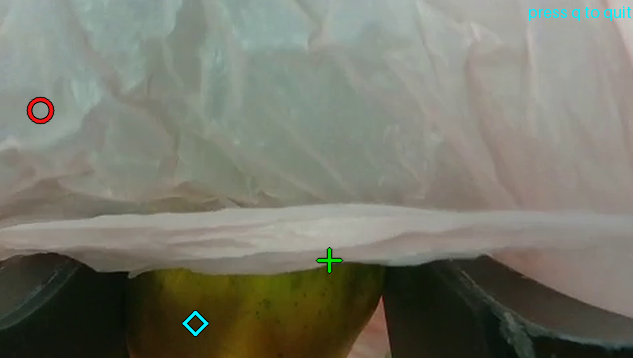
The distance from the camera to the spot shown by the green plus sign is 0.11 metres.
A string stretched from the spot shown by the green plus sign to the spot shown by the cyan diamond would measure 0.03 metres.
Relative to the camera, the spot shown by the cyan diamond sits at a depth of 0.11 metres.
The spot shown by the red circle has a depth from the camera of 0.14 metres.
